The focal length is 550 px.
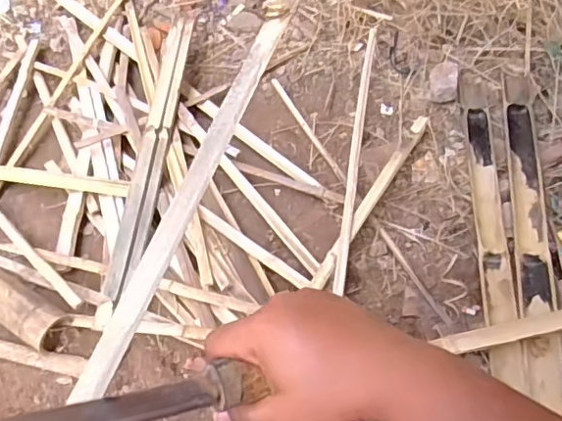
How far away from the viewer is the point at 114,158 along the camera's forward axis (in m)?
1.107

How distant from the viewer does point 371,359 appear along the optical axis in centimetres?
32.1

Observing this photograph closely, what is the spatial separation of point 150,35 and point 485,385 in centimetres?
125.4

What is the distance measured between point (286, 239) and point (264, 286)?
9.6cm

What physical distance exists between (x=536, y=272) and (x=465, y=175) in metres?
0.241

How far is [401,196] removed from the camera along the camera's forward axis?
1.096m

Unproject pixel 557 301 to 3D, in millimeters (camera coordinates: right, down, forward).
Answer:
(461, 150, 919)

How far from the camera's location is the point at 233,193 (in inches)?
42.61

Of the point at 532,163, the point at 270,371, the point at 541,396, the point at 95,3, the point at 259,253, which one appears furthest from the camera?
the point at 95,3

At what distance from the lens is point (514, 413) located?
301mm

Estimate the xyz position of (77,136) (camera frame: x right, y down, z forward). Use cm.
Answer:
(-43.6, -16.0, 118.7)

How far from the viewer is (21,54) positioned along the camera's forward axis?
1.367 m

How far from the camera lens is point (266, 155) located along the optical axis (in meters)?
1.125

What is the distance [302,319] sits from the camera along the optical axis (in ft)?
1.116

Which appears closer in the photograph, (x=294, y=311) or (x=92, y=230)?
(x=294, y=311)

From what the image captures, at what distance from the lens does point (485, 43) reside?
4.324 feet

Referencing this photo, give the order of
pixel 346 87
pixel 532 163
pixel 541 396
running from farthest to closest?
pixel 346 87 > pixel 532 163 > pixel 541 396

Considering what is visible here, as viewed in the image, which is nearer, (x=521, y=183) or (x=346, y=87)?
(x=521, y=183)

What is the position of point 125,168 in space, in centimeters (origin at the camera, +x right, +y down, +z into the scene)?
(-31.2, -8.5, 110.9)

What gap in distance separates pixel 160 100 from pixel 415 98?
0.575 m

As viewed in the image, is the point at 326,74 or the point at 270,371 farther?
the point at 326,74

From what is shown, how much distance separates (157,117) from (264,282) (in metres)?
0.415

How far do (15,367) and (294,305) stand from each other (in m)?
0.710
